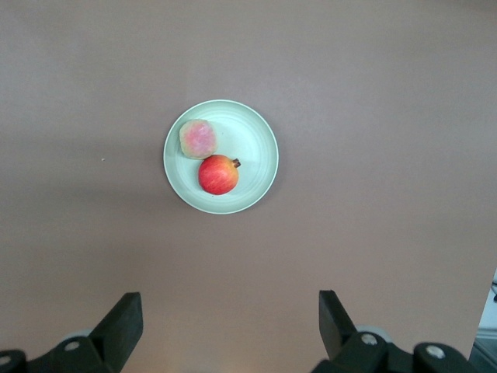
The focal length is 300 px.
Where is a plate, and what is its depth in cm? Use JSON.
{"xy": [245, 136], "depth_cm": 61.8}
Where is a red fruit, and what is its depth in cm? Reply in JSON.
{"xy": [218, 172], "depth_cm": 56.2}
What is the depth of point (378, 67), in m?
0.616
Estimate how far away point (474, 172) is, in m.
0.673
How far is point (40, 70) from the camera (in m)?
0.565
